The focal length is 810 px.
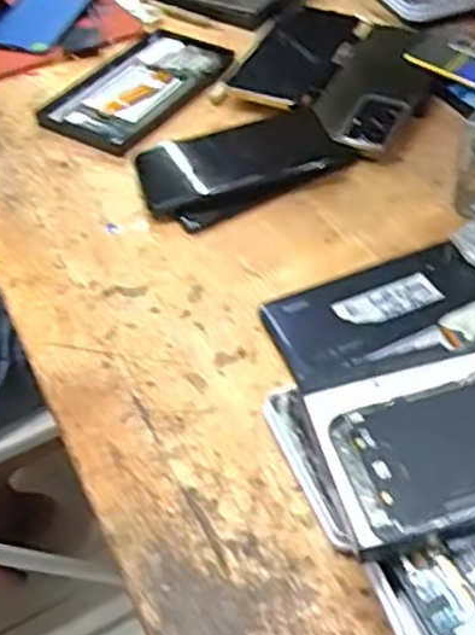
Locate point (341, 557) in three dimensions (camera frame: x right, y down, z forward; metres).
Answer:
(0.054, 0.122, 0.428)

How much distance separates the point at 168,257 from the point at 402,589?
0.960 ft

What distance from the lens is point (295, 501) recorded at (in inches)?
17.80

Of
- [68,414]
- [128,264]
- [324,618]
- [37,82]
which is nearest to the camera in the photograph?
[324,618]

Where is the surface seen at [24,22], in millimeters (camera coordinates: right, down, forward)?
(-211, -292, 787)

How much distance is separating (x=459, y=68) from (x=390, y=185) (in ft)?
0.467

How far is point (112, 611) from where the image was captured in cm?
112.7

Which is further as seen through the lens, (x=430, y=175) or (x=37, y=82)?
(x=37, y=82)

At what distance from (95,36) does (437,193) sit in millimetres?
384

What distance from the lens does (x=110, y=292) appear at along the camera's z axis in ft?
1.853

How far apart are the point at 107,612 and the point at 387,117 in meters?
0.787

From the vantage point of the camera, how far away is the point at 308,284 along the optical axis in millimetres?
556

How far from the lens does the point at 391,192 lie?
61.3cm

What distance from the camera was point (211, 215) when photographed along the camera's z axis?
60.6 cm

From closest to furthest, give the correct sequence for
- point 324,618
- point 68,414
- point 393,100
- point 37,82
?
point 324,618 → point 68,414 → point 393,100 → point 37,82

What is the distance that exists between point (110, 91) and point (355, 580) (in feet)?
1.556

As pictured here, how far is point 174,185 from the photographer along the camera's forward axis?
0.609 meters

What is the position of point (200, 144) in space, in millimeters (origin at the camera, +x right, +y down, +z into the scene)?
(-30, -141, 648)

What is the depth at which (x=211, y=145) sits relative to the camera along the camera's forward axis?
0.644 m

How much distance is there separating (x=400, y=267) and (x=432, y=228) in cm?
5.5

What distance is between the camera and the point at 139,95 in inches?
27.76

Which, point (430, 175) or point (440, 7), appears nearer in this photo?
point (430, 175)
